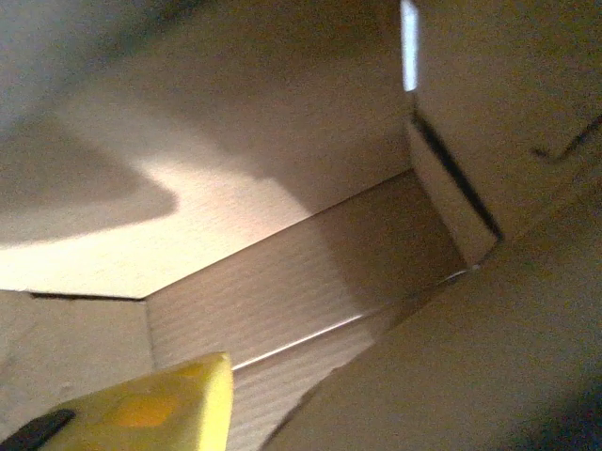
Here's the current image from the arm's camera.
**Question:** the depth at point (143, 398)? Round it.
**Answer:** 7 cm

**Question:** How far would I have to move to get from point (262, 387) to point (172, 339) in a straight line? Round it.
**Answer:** 5 cm

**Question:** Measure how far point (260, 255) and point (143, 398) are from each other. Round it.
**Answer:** 10 cm

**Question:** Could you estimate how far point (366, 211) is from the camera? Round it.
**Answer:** 16 cm

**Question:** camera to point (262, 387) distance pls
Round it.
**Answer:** 16 cm

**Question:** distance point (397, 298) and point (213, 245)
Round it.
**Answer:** 8 cm

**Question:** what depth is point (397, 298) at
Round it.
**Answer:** 15 cm

